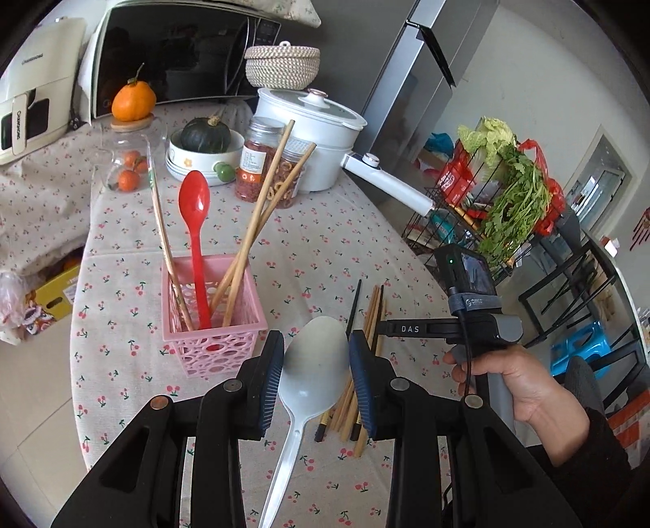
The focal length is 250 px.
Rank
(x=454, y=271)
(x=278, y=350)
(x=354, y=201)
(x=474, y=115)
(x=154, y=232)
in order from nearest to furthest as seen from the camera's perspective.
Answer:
1. (x=278, y=350)
2. (x=454, y=271)
3. (x=154, y=232)
4. (x=354, y=201)
5. (x=474, y=115)

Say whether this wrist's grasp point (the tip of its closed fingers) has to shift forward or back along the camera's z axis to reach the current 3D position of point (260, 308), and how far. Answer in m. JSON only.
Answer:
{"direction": "forward", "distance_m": 0.055}

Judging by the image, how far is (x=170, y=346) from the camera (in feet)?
0.752

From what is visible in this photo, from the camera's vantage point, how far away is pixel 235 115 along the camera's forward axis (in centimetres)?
60.6

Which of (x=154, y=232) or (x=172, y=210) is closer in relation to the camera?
(x=154, y=232)

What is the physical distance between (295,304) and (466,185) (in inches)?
18.87

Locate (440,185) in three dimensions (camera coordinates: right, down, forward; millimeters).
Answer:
(309, -224, 545)

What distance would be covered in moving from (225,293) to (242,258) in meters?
0.044

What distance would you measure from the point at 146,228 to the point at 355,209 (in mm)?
426

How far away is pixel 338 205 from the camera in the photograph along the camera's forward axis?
1.742 feet

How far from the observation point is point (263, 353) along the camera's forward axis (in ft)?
0.339

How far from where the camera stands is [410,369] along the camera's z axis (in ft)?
1.017

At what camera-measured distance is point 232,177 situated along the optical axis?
0.374 metres

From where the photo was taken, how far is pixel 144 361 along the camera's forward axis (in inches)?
8.04

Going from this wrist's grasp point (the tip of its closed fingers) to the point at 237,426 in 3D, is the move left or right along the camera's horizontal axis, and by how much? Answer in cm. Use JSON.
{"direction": "left", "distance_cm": 2.5}

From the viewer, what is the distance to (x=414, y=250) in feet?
2.195

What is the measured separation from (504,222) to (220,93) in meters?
0.724

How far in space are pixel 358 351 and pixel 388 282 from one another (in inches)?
13.00

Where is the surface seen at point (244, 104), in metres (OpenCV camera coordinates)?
(-0.225, -0.519, 0.612)

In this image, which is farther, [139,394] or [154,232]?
[154,232]

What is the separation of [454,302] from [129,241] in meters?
0.423

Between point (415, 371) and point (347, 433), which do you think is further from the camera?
point (415, 371)

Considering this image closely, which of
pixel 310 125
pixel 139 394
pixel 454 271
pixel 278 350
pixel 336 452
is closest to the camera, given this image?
pixel 278 350

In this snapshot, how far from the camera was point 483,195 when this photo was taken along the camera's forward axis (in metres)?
0.457

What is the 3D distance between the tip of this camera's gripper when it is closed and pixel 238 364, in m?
0.138

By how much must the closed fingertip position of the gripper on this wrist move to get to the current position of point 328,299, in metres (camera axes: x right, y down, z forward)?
(0.015, 0.000, 0.220)

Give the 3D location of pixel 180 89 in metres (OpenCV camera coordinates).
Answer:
(-0.314, -0.425, 0.388)
